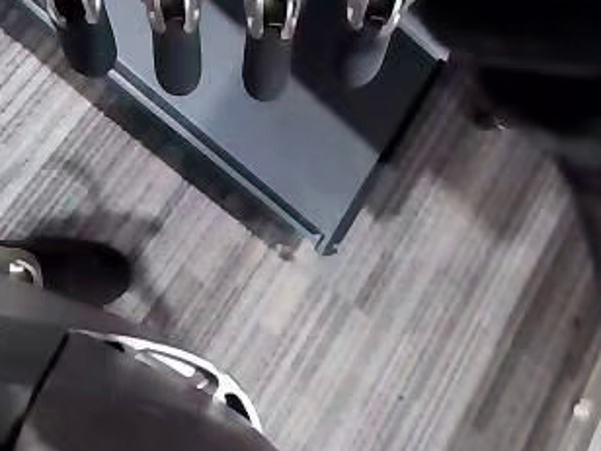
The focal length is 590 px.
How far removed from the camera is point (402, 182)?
76.3 cm

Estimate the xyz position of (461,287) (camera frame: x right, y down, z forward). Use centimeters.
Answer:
(20.6, 8.0, 78.7)

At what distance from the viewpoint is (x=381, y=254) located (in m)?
0.740

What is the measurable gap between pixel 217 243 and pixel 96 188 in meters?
0.143

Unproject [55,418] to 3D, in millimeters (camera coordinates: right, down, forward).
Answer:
(-51, 40, 120)

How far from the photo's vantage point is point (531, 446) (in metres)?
0.814

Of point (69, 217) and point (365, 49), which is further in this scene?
point (69, 217)

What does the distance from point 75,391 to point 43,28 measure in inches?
22.33

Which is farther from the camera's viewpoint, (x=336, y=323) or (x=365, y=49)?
(x=336, y=323)

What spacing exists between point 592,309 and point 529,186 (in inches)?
7.93

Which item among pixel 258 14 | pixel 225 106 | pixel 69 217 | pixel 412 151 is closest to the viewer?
pixel 258 14

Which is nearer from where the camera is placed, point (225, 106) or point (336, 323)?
point (225, 106)

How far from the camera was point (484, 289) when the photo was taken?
804mm

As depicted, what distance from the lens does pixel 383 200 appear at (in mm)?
749

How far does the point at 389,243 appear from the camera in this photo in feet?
2.450

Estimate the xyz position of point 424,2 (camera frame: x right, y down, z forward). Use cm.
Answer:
(1.7, -3.1, 8.4)

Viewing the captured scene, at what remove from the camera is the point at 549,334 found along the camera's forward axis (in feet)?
2.782

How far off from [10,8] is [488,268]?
2.132 ft

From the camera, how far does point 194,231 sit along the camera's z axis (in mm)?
644

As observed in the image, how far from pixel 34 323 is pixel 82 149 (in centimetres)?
48.3

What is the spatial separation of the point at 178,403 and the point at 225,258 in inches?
20.50

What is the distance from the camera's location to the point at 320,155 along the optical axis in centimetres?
56.4

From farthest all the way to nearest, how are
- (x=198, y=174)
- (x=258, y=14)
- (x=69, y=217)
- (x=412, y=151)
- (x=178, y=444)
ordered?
(x=412, y=151) > (x=198, y=174) > (x=69, y=217) > (x=258, y=14) > (x=178, y=444)
